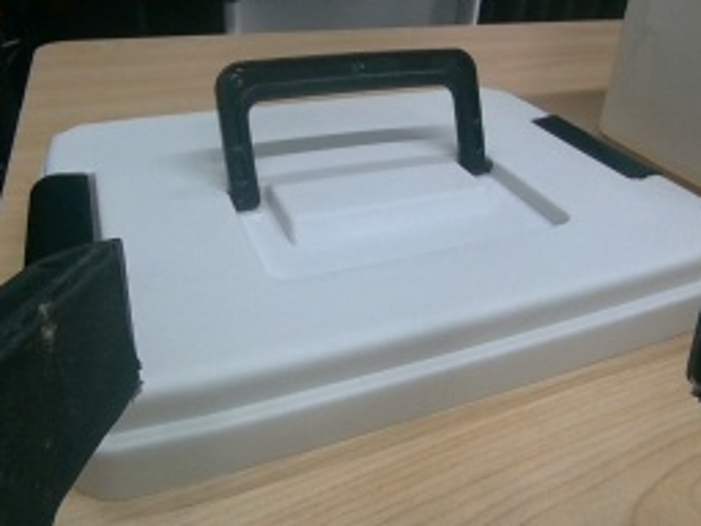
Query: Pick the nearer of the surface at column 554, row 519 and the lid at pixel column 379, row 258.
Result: the surface at column 554, row 519
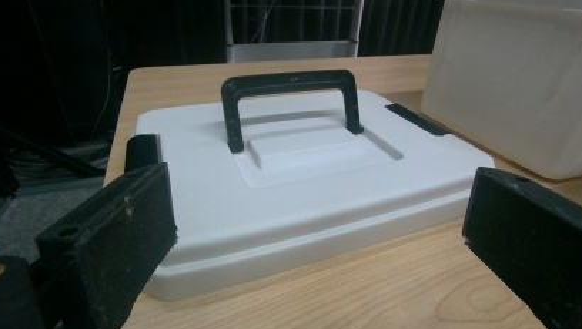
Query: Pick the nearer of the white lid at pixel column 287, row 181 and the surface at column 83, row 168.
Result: the white lid at pixel column 287, row 181
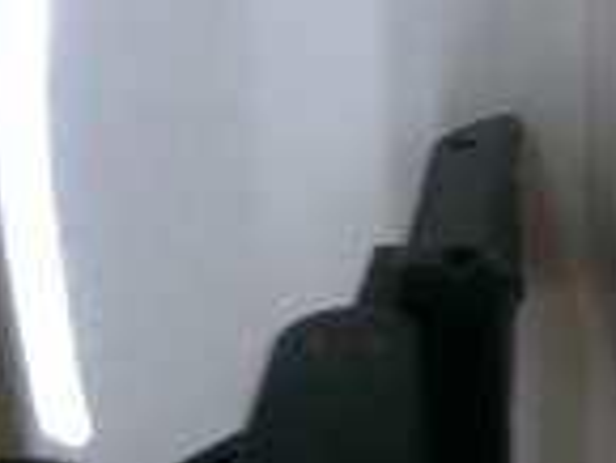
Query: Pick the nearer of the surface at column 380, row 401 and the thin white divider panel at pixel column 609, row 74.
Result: the surface at column 380, row 401
